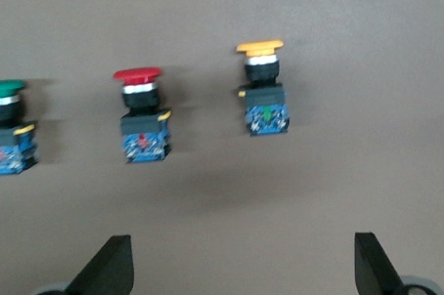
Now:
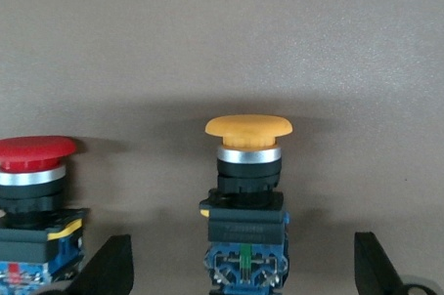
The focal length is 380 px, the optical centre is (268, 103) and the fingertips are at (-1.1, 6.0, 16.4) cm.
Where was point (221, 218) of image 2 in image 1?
[252, 94]
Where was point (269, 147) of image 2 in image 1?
[272, 54]
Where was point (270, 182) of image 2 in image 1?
[275, 72]
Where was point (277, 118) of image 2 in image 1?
[275, 39]
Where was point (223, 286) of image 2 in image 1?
[257, 130]
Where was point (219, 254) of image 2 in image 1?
[252, 114]
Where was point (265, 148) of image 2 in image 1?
[270, 54]
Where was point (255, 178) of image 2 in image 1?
[267, 71]
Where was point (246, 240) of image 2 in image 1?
[266, 104]
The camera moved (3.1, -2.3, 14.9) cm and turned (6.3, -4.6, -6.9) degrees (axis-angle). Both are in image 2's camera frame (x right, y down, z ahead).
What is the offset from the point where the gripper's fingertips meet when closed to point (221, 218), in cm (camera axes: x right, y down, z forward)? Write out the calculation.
In image 1: (252, 94)
Lens distortion: small
Without the rotation = (252, 94) rotated by (-6.3, 4.6, 6.9) degrees = (281, 136)
Parallax in y = 136 − 218 = -82 px
Pixels from centre = 136 − 103 = 33 px
Depth = (focal length × move down − pixels from centre × move ahead) / parallax = (380 × (-2.3) − 33 × 14.9) / (-82) = (-874 − 491.7) / (-82) = -1365.7 / (-82) = 16.7 cm
Right of the camera = (x − centre x) × depth / focal length = (221 − 268) × 16.7 / 380 = -2.1 cm
Down from the camera = (y − centre y) × depth / focal length = (218 − 103) × 16.7 / 380 = 5.1 cm
From the fingertips = (right, down, depth) − fingertips = (-2.1, 5.1, 16.7) − (-1.1, 6.0, 16.4) = (-1.0, -0.9, 0.3) cm
Between the fingers? yes
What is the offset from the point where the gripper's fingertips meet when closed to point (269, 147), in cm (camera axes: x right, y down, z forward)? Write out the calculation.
In image 1: (272, 54)
Lens distortion: small
Without the rotation = (272, 54) rotated by (-6.3, 4.6, 6.9) degrees = (306, 99)
Parallax in y = 99 − 147 = -48 px
Pixels from centre = 99 − 103 = -4 px
Depth = (focal length × move down − pixels from centre × move ahead) / parallax = (380 × (-2.3) − (-4) × 14.9) / (-48) = (-874 − (-59.6)) / (-48) = -814.4 / (-48) = 17.0 cm
Right of the camera = (x − centre x) × depth / focal length = (269 − 268) × 17.0 / 380 = 0.0 cm
Down from the camera = (y − centre y) × depth / focal length = (147 − 103) × 17.0 / 380 = 2.0 cm
From the fingertips = (right, down, depth) − fingertips = (0.0, 2.0, 17.0) − (-1.1, 6.0, 16.4) = (1.1, -4.0, 0.6) cm
Between the fingers? no
